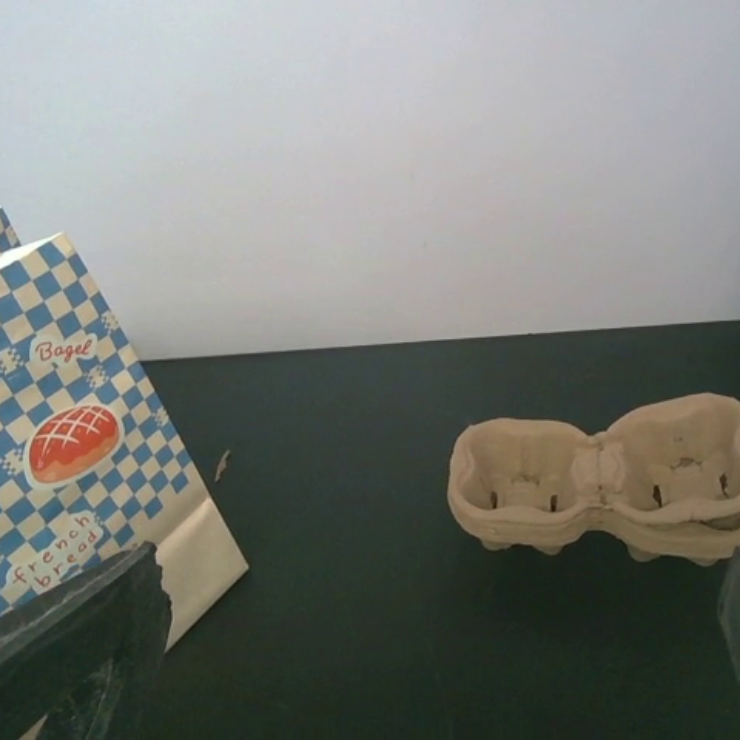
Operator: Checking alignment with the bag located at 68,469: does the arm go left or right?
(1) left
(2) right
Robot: (1)
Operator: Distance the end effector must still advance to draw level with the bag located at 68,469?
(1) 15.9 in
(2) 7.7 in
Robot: (2)
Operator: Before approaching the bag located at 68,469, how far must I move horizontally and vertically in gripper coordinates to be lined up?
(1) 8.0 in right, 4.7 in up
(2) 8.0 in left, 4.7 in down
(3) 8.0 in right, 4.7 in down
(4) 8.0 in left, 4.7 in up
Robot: (2)
